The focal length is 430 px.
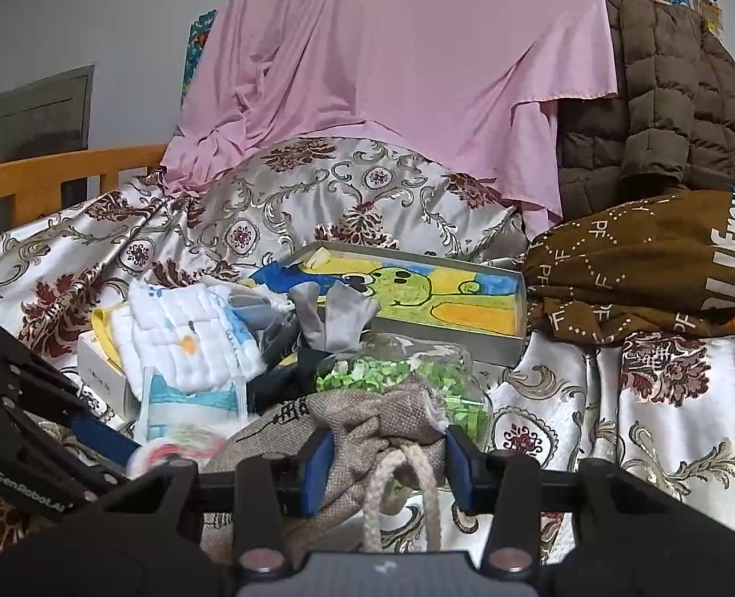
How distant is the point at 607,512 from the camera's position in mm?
60

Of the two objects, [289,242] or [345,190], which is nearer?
[289,242]

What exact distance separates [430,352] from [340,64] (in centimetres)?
99.4

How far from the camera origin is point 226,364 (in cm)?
31.4

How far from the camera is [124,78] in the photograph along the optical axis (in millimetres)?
1212

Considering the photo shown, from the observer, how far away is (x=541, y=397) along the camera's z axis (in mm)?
354

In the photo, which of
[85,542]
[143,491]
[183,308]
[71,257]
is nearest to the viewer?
[85,542]

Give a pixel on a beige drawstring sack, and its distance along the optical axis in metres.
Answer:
(371, 424), 0.132 metres

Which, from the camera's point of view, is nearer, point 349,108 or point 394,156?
point 394,156

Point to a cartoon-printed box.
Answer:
[417,293]

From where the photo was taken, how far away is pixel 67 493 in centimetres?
11.4

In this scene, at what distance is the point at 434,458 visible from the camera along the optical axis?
0.121 meters

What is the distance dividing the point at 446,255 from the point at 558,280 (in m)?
0.222

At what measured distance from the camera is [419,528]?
227mm

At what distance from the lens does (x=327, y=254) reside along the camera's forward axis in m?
0.693

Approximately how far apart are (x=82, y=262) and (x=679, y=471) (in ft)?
2.066

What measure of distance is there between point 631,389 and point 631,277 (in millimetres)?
170

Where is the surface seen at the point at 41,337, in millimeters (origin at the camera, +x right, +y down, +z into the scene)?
(-304, 28, 308)

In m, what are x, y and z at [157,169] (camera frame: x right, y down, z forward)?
(-0.485, -0.305, 0.866)
